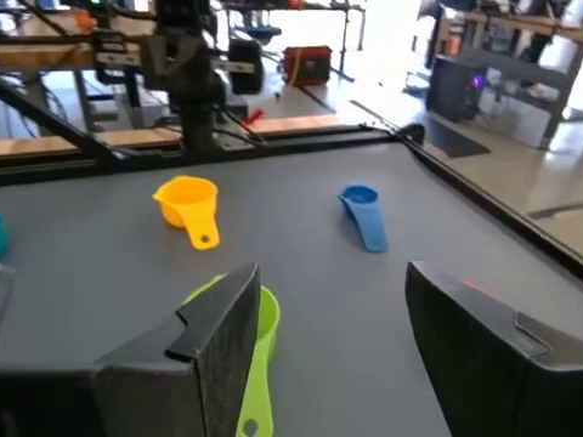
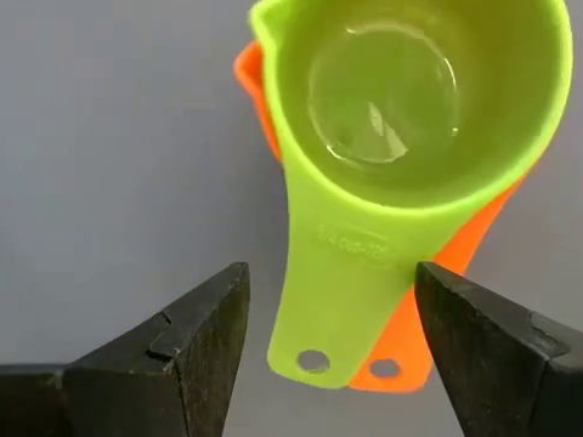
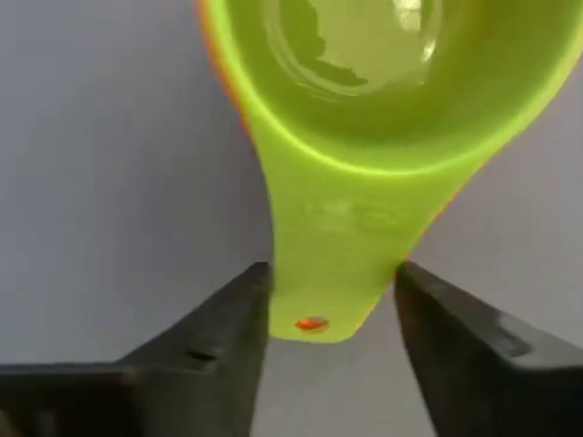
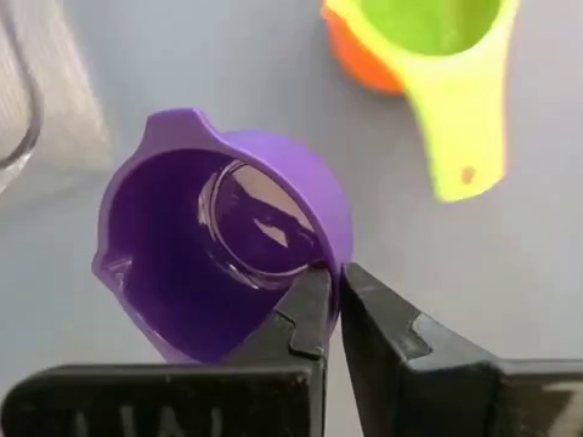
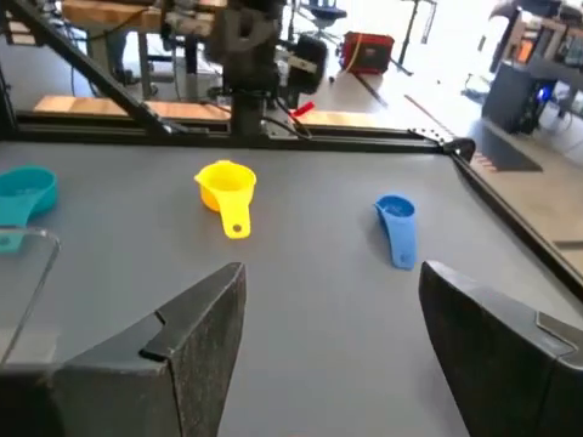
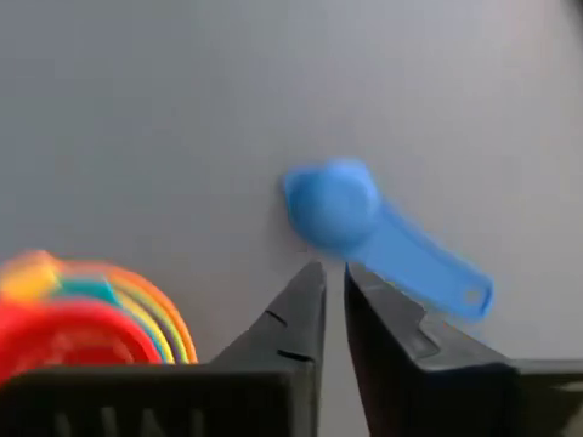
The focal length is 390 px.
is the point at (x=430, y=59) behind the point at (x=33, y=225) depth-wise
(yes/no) Yes
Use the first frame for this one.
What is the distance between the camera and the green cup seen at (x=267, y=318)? 32.9 cm
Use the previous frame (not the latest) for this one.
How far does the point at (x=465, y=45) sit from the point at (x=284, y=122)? 488.4 cm
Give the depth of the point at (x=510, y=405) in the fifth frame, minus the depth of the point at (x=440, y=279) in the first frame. -2.5 cm
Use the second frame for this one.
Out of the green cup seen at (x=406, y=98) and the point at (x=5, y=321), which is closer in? The green cup seen at (x=406, y=98)
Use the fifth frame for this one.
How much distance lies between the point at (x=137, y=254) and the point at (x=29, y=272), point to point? 10.3 cm
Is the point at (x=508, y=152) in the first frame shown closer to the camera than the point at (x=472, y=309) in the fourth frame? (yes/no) No
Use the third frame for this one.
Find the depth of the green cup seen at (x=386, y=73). 10.1 cm
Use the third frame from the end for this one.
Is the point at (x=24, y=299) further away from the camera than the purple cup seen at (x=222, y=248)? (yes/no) Yes
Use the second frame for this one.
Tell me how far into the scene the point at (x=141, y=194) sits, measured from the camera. 17.9 cm
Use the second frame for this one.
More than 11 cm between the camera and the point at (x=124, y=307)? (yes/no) Yes
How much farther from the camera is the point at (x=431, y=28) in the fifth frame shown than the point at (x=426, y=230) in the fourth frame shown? 448.1 cm
